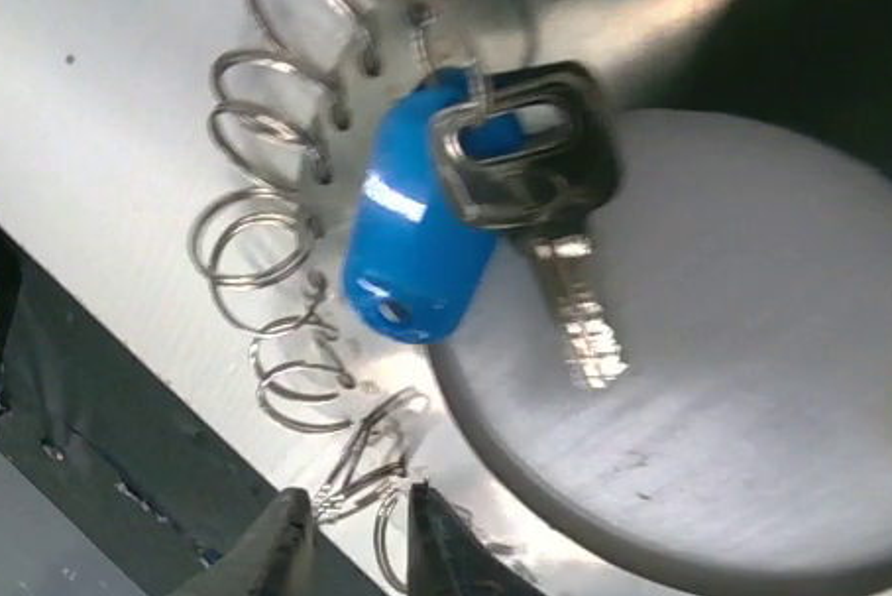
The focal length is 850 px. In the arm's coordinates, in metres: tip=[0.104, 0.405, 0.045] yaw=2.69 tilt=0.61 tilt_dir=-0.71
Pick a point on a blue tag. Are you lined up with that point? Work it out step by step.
Blue tag: pixel (419, 254)
Where the gripper would land if lowered vertically: (429, 422)
Error right in the image ≈ 0.004 m
Error up in the image ≈ 0.046 m
Image right, in the arm's axes = (cos(yaw), sin(yaw)) = (cos(2.69), sin(2.69)) = (-0.900, 0.436)
Image up, in the arm's axes = (-sin(yaw), cos(yaw)) = (-0.436, -0.900)
Move = error right × image right + error up × image up = 0.004 × (-0.900, 0.436) + 0.046 × (-0.436, -0.900) = (-0.024, -0.040) m
Target = tip + move = (0.104, 0.405) + (-0.024, -0.040) = (0.080, 0.365) m
Length of the move = √((-0.024)² + (-0.040)²) = 0.047 m
Lined up (within 0.02 m)? 0.047 ≥ 0.02, so no
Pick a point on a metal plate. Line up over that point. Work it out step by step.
Metal plate: pixel (790, 288)
Where the gripper would land if lowered vertically: (429, 422)
Error right in the image ≈ 0.052 m
Error up in the image ≈ 0.049 m
Image right, in the arm's axes = (cos(yaw), sin(yaw)) = (cos(2.69), sin(2.69)) = (-0.900, 0.436)
Image up, in the arm's axes = (-sin(yaw), cos(yaw)) = (-0.436, -0.900)
Move = error right × image right + error up × image up = 0.052 × (-0.900, 0.436) + 0.049 × (-0.436, -0.900) = (-0.068, -0.021) m
Target = tip + move = (0.104, 0.405) + (-0.068, -0.021) = (0.036, 0.384) m
Length of the move = √((-0.068)² + (-0.021)²) = 0.071 m
Lined up before moving (within 0.02 m)? 0.071 ≥ 0.02, so no
